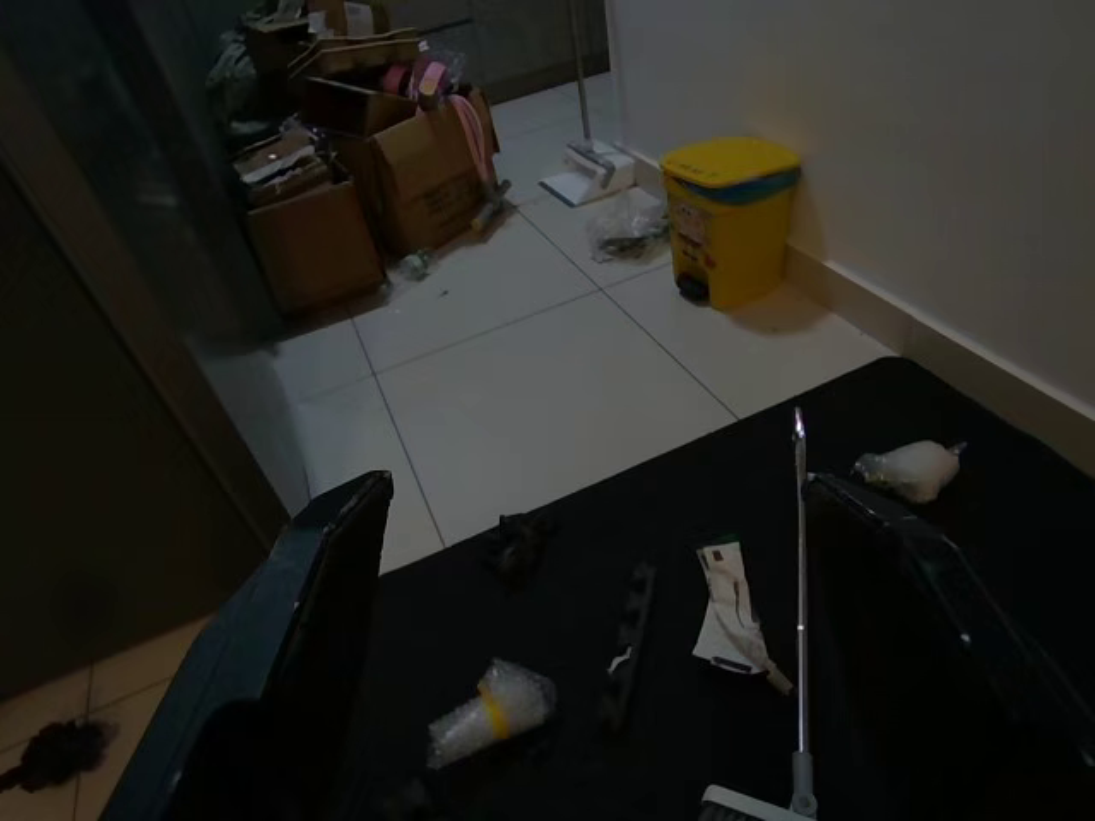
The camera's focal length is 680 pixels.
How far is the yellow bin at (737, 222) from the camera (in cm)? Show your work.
Physical span ≈ 22.2 cm
Endpoints: (671, 230), (787, 217)
Apparent span = √((787 − 671)² + (230 − 217)²) = 117 px
Depth = focal length × physical span ÷ apparent span = 680 × 22.2 ÷ 117 = 129.0 cm
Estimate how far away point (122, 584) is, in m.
0.907
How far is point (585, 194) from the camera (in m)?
1.849
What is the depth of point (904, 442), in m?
1.044
